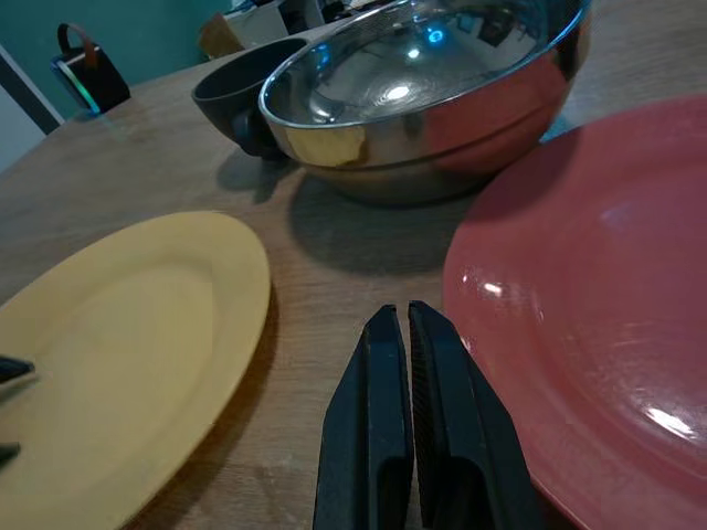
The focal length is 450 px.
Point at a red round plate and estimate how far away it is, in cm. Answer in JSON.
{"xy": [576, 267], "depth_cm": 17.3}
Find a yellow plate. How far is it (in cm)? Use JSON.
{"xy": [138, 331], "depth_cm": 23.3}
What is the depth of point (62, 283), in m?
0.286
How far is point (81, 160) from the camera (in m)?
0.527
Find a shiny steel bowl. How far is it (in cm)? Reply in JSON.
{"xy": [381, 91], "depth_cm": 29.4}
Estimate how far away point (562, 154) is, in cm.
19.7
